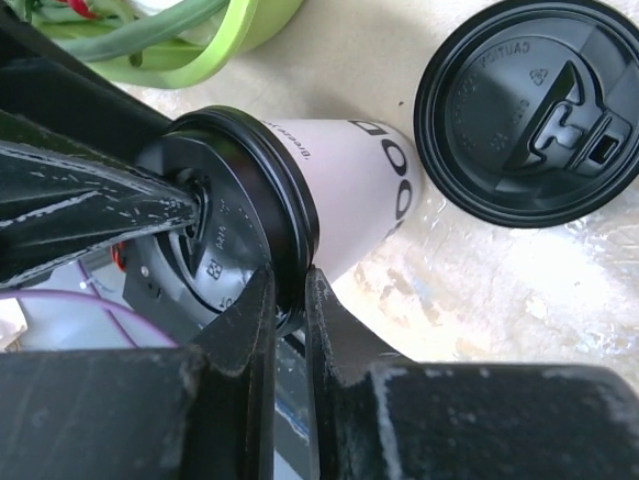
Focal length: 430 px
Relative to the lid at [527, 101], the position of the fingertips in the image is lower.
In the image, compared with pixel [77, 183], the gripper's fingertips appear lower.
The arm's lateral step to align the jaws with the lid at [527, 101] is 0.099 m right.
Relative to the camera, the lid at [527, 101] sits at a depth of 0.181 m.
